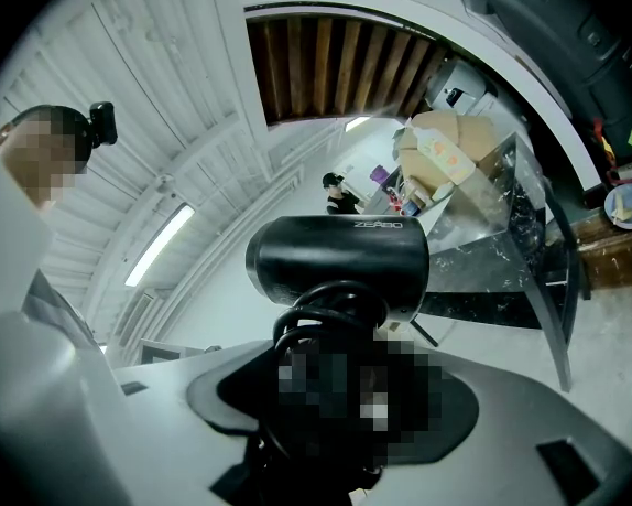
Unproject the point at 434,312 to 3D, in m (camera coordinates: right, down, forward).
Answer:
(0.711, 0.358, 0.829)

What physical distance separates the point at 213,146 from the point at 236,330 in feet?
8.51

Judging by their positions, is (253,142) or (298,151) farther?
(298,151)

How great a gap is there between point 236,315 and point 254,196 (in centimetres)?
206.2

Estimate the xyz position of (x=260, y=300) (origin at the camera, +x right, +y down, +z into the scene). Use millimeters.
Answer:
(-906, 760, 2579)

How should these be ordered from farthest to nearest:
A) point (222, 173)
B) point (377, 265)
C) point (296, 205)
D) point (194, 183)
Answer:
point (296, 205)
point (222, 173)
point (194, 183)
point (377, 265)

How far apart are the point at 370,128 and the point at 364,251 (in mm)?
4831

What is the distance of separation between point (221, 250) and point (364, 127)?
421.8 centimetres

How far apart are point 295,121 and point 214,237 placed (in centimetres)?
223.9

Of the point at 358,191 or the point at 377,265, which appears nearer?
the point at 377,265

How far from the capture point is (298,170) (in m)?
2.84

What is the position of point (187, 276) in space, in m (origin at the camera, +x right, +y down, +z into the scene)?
(-2.105, 0.360, 2.365)

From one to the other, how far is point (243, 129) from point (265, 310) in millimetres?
2477

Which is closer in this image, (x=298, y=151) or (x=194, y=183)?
(x=194, y=183)

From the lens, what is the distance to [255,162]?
7.571 feet

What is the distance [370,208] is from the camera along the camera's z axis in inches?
58.60

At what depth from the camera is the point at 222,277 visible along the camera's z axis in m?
2.70

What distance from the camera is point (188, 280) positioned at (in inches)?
93.58

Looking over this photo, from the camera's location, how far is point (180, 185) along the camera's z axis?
1.63 meters

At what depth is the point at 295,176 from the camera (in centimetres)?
295.7

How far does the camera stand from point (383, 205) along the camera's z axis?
1295mm

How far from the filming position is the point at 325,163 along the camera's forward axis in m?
3.38

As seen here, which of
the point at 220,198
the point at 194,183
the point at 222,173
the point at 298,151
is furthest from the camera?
the point at 298,151
